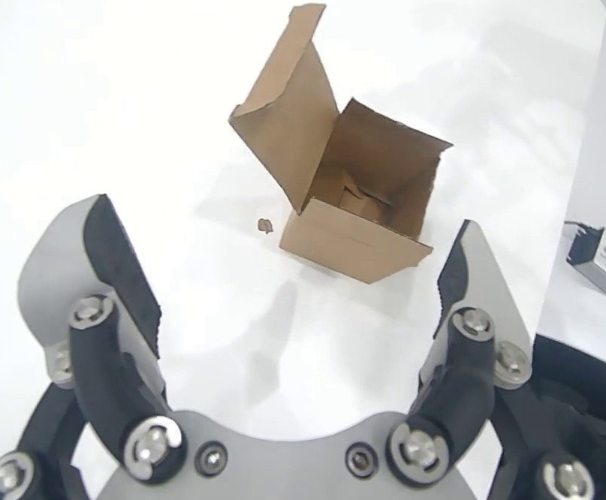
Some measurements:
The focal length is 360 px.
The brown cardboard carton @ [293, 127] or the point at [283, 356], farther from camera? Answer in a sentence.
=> Measured from the camera, the farther of the brown cardboard carton @ [293, 127] and the point at [283, 356] is the point at [283, 356].
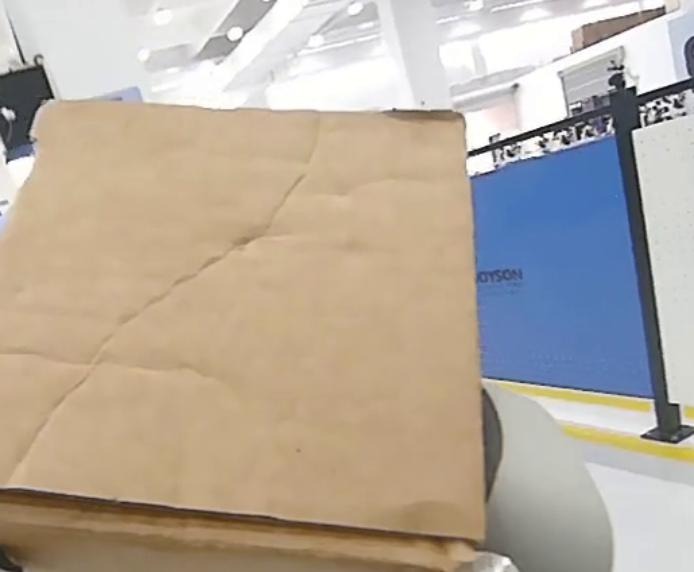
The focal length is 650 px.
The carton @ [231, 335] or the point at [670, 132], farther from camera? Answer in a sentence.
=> Measured from the camera, the farther of the carton @ [231, 335] and the point at [670, 132] is the point at [670, 132].
